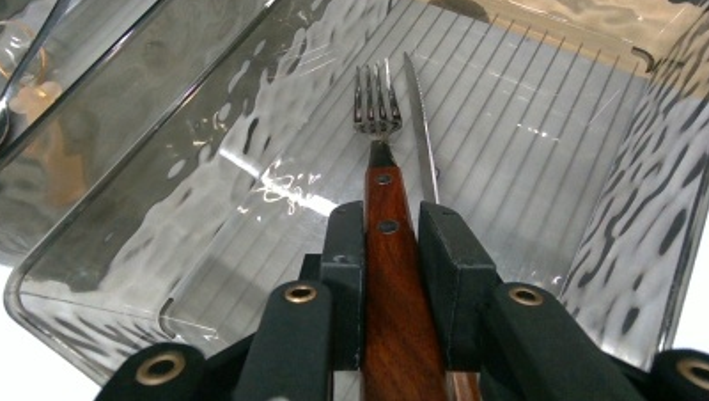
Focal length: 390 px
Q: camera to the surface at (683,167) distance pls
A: Maybe 12.6 cm.
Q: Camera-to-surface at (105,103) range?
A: It's roughly 14.3 cm from the lens.
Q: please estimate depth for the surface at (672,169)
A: It's 13.2 cm away.
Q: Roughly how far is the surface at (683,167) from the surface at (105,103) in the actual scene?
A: About 20.3 cm.
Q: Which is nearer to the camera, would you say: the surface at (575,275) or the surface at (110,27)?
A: The surface at (575,275) is in front.
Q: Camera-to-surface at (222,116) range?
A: Depth: 14.8 cm.
